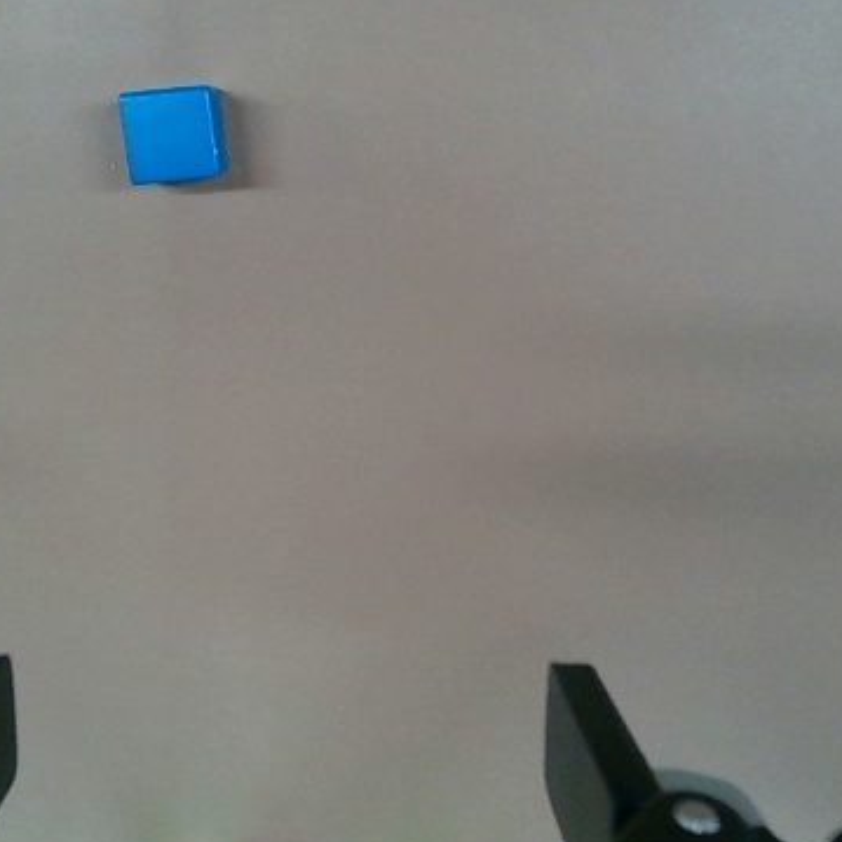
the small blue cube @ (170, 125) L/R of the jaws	left
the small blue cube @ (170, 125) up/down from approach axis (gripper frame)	14.4 cm up
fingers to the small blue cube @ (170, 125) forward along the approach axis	34.8 cm
